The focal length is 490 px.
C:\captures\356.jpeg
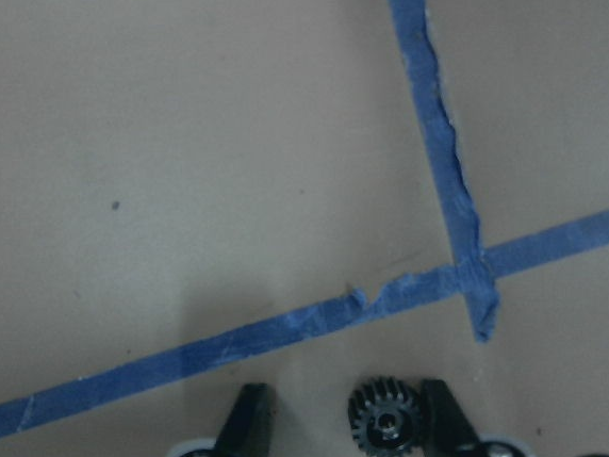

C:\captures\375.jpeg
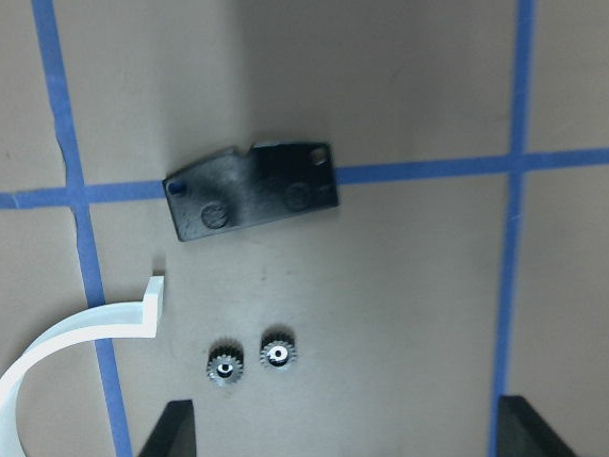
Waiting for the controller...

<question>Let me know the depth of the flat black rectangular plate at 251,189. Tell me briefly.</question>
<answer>26.1 cm from the camera.</answer>
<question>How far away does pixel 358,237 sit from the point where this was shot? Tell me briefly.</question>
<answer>I'd estimate 28.5 cm.</answer>
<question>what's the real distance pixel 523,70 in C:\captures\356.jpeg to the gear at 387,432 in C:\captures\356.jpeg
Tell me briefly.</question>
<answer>Looks like 11.1 cm.</answer>
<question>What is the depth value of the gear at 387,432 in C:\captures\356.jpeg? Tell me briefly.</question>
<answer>That's 14.6 cm.</answer>
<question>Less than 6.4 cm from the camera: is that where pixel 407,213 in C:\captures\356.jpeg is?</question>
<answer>Nope</answer>
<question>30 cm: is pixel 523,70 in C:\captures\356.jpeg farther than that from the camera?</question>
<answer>Nope</answer>
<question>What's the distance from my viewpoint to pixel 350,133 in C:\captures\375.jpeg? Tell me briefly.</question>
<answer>It's roughly 26.8 cm from the lens.</answer>
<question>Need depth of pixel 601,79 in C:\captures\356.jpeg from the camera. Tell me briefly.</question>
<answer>It's 13.9 cm away.</answer>
